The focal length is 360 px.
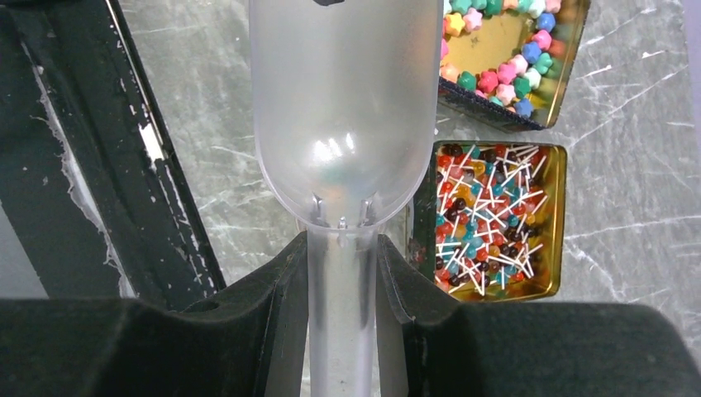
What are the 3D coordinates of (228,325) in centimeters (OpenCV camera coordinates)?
(-1.8, 1.8, 5.0)

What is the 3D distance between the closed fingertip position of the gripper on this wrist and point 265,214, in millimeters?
207

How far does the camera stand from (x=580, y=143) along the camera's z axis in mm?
470

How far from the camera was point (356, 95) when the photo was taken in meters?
0.108

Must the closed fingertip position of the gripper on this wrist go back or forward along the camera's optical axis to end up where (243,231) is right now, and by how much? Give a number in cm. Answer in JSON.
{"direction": "forward", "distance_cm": 18.5}

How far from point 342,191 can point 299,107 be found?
0.029 m

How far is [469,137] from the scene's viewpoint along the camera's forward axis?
0.409m

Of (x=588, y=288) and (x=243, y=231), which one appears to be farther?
(x=588, y=288)

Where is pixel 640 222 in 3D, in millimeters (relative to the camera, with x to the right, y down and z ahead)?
(419, 37, 525)

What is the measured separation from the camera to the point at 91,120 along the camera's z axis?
0.284 m

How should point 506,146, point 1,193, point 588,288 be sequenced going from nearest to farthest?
point 1,193
point 506,146
point 588,288

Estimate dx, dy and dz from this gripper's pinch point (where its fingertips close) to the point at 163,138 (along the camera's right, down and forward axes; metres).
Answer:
(-0.160, -0.068, 0.156)

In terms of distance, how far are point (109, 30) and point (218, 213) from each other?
0.170 metres

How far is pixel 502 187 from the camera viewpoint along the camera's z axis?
412mm

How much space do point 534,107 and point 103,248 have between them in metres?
0.458

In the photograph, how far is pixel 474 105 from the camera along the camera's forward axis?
0.365 metres

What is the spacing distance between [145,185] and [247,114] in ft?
0.346

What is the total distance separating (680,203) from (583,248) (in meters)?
0.214

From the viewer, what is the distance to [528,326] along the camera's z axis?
0.105 feet

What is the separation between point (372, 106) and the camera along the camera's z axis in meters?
0.109

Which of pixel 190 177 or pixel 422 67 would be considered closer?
pixel 422 67

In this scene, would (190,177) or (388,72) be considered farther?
(190,177)

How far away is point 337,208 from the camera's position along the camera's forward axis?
4.51 inches

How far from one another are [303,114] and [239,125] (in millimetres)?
236

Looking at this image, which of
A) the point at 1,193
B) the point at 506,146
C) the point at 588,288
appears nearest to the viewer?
the point at 1,193

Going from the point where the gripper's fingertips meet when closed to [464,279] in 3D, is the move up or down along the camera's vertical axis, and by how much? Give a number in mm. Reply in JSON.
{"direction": "down", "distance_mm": 74}

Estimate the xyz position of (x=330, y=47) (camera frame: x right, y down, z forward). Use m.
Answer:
(-0.008, -0.043, 0.104)
